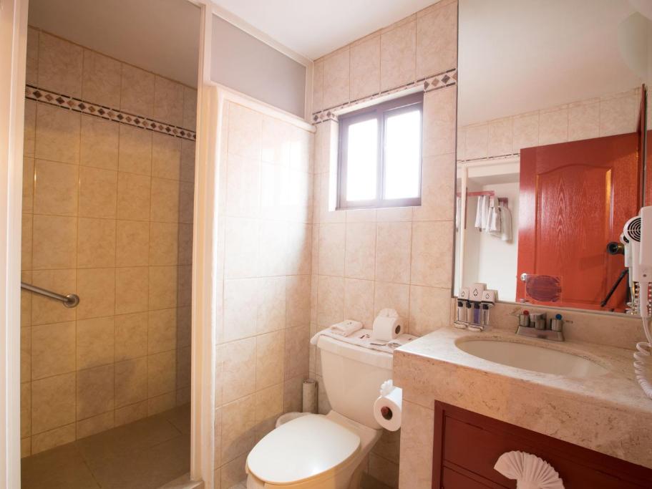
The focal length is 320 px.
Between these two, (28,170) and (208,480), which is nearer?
(208,480)

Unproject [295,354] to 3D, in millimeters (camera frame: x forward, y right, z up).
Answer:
(1859, -179, -644)

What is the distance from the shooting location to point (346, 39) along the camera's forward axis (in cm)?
174

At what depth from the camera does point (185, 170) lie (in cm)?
234

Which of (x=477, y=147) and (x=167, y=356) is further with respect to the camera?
(x=167, y=356)

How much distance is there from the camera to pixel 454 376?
0.89m

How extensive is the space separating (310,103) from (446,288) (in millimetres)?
1351

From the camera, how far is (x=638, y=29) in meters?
1.05

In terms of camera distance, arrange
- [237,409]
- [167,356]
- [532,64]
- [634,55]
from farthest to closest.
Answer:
[167,356], [237,409], [532,64], [634,55]

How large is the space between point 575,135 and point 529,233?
38cm

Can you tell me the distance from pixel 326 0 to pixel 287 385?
1.97m

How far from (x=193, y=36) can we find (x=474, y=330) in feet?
6.71

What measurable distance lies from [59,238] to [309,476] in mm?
1826

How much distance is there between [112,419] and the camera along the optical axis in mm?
2020

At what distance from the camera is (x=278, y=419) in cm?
170

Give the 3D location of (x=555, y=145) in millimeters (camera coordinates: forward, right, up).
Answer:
(1166, 855, 367)

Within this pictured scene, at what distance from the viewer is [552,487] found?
2.45 feet

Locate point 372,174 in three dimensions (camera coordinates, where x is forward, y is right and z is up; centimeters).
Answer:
(179, 26, 40)

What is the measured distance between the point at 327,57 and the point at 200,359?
1.79 m

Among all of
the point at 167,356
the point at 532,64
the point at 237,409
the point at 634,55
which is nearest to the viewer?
the point at 634,55

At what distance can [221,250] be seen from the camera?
1.50 meters

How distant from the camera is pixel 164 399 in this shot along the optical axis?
7.38 feet
